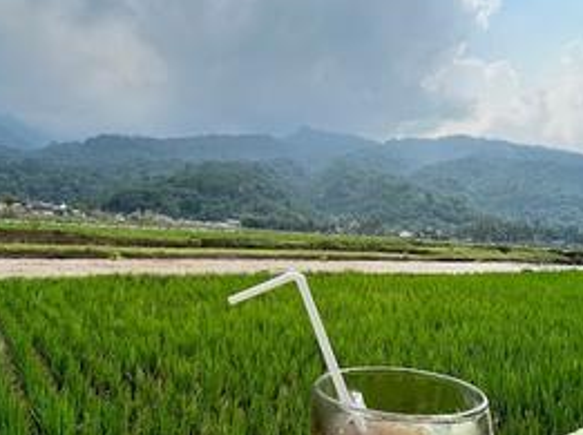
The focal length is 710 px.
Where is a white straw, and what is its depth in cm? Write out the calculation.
Pixel: (313, 322)
Endpoints: (269, 279), (354, 407)
Apparent size = sqrt((354 - 269)^2 + (407 - 279)^2) = 154 px
Physical size ≈ 6.4 cm
Distance from the camera = focal length * physical size / apparent size = 710 * 6.4 / 154 = 29.5 cm
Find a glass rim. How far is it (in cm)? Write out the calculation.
Pixel: (405, 416)
Endpoints: (311, 387), (488, 404)
Apparent size = sqrt((488 - 311)^2 + (404 - 387)^2) = 178 px
Physical size ≈ 6.9 cm
Distance from the camera = focal length * physical size / apparent size = 710 * 6.9 / 178 = 27.5 cm
